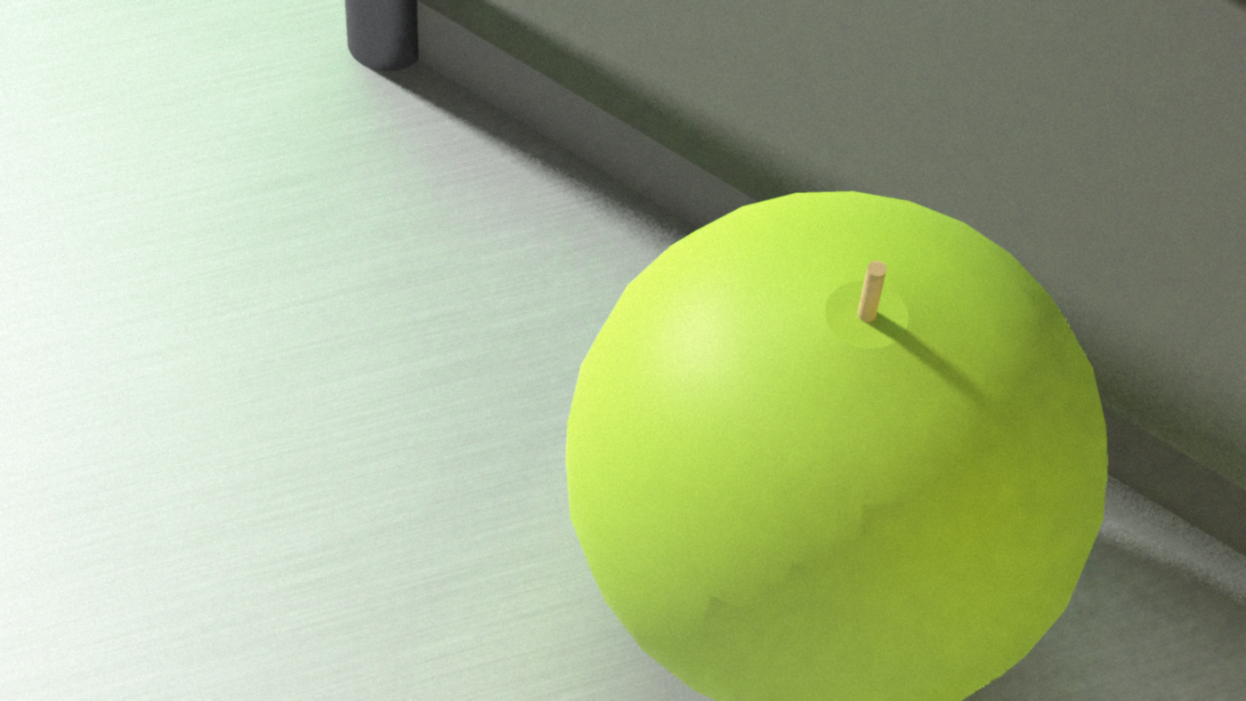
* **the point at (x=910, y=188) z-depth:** 40.8 cm.
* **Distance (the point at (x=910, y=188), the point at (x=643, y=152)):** 4.6 cm.
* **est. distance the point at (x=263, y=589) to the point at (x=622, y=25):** 12.0 cm.
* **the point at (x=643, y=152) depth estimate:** 41.6 cm.
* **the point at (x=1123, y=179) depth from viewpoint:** 41.2 cm.
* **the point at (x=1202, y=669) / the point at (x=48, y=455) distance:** 18.4 cm.
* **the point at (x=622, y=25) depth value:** 42.6 cm.
